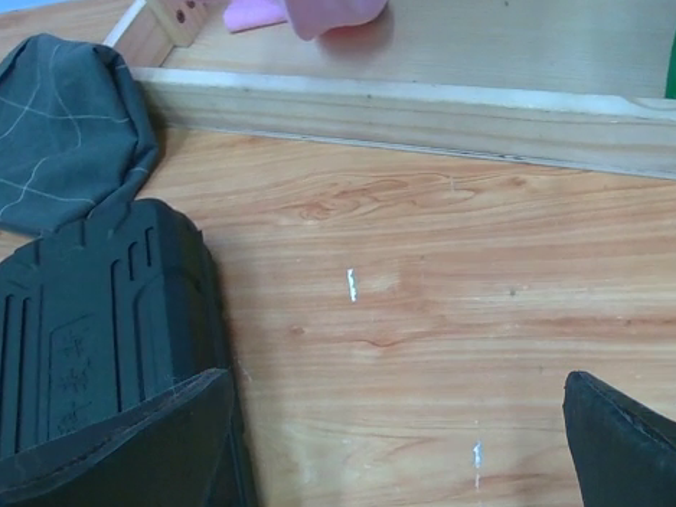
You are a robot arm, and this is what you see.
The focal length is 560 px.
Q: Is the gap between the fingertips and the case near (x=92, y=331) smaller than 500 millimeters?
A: yes
